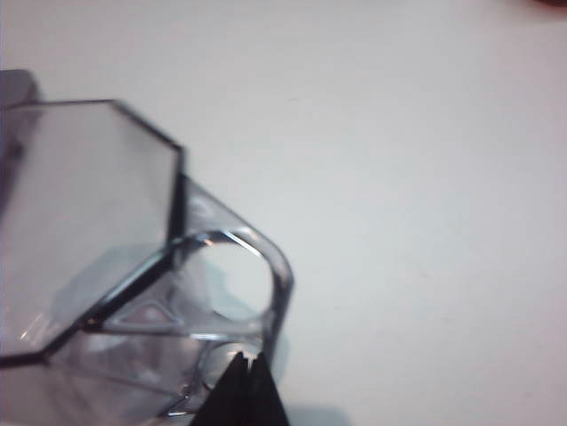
**please estimate depth for the spot at (434, 168)
Give it in cm.**
24.5 cm

**What's the distance between the spot at (356, 98) and the spot at (544, 25)? Give it in cm.**
20.5 cm

**Is the spot at (260, 230) nearer the camera than the spot at (125, 106) is? (yes/no)**
yes

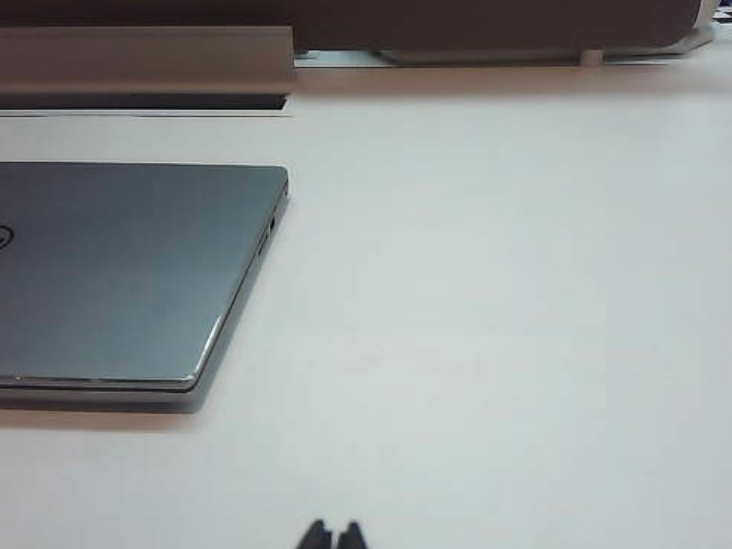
**please estimate depth for the spot at (548, 266)
Give it in cm.**
40.3 cm

**What's the distance between the spot at (548, 266) and the spot at (437, 322)? Give it in cm.**
8.9 cm

**Is the spot at (542, 112) nearer the camera than the spot at (14, 209) is? (yes/no)**
no

